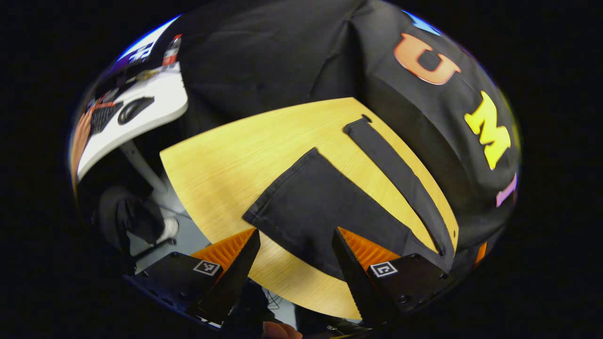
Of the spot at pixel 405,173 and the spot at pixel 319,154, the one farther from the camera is the spot at pixel 405,173.
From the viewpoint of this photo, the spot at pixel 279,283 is 15.1cm away.
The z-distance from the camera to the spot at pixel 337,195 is 26.6cm.
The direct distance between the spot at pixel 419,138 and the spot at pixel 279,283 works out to 77.3cm.
